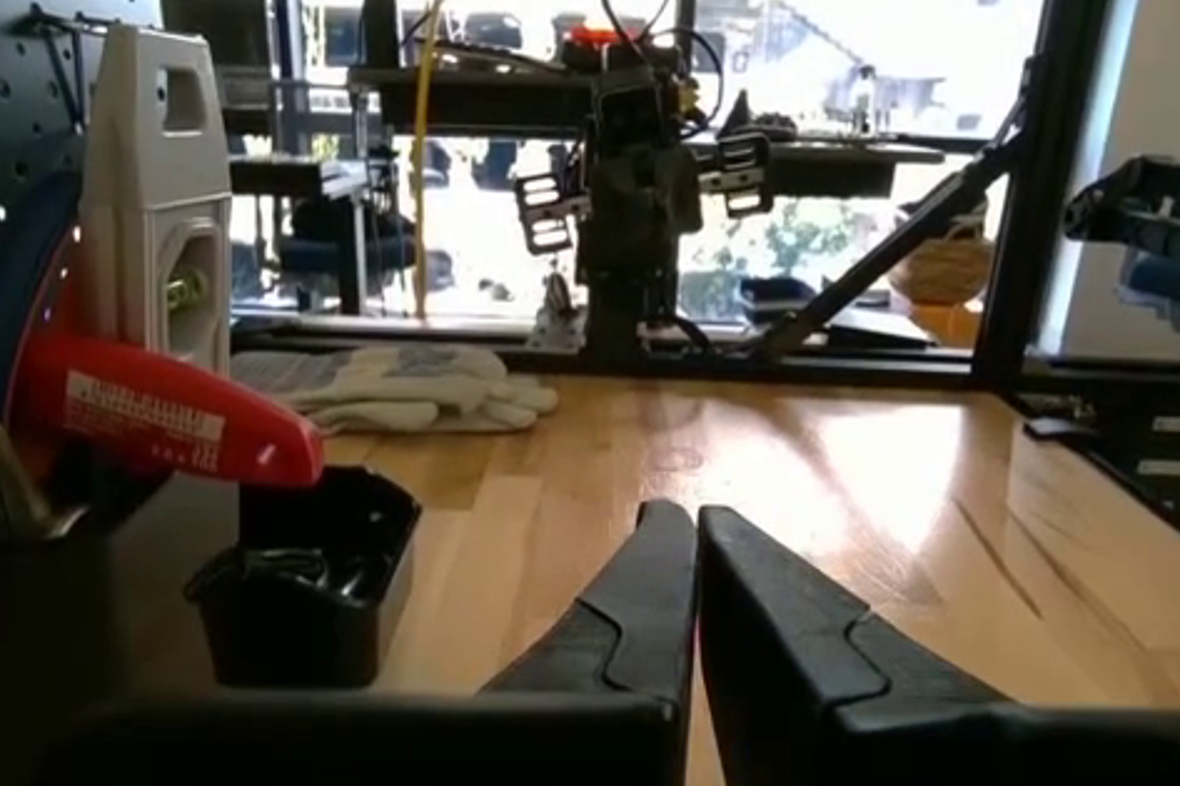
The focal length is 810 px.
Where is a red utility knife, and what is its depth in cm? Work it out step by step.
Location: (160, 412)
Opposite edges: (158, 463), (186, 365)
Span in pixels = sqrt((186 - 158)^2 + (463 - 365)^2) = 102 px
Actual span ≈ 2.3 cm
Distance = focal length * actual span / span in pixels = 810 * 2.3 / 102 = 18.3 cm
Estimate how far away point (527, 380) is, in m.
0.73
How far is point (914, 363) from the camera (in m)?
0.80
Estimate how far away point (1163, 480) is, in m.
0.77
